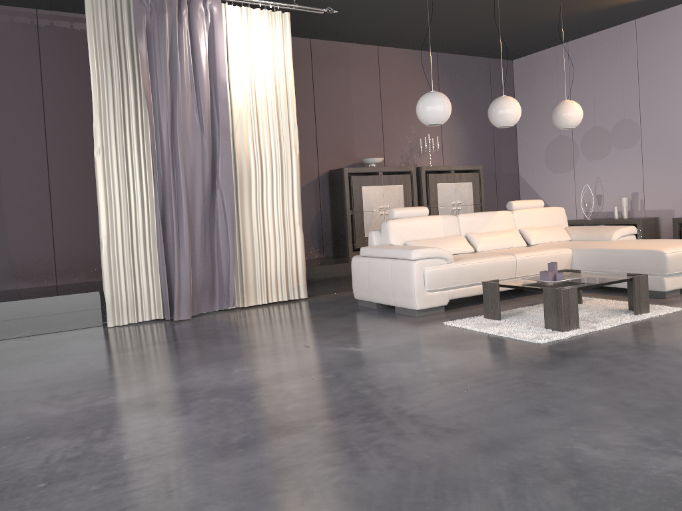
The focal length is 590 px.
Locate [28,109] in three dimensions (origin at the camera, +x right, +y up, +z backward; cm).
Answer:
(-301, 113, -569)

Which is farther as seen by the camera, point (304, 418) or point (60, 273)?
point (60, 273)

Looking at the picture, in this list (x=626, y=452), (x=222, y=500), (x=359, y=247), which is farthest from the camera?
(x=359, y=247)

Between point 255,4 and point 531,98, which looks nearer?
point 255,4

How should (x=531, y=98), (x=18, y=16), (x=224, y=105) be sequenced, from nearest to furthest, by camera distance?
1. (x=224, y=105)
2. (x=18, y=16)
3. (x=531, y=98)

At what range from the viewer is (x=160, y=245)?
5.07 meters

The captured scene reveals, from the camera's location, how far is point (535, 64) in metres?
8.64

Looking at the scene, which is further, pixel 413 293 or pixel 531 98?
pixel 531 98

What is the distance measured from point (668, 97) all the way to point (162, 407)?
6.77 meters

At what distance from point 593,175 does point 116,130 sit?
6.04 meters

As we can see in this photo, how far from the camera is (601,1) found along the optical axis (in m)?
6.53

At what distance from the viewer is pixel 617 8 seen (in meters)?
6.82

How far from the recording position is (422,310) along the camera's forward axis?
15.1ft

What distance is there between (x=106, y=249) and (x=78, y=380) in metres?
1.84

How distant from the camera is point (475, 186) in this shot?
8043 mm

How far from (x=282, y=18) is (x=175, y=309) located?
117 inches

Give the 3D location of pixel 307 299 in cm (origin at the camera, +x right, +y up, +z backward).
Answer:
(-34, -73, -591)

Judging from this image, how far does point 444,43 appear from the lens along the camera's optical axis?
25.7 ft

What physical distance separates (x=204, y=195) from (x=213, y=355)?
195 cm

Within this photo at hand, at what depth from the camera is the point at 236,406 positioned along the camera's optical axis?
105 inches

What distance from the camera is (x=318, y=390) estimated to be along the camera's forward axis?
2.83 m

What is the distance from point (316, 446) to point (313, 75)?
5760mm

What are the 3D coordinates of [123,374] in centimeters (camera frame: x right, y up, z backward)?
(-124, -85, -337)
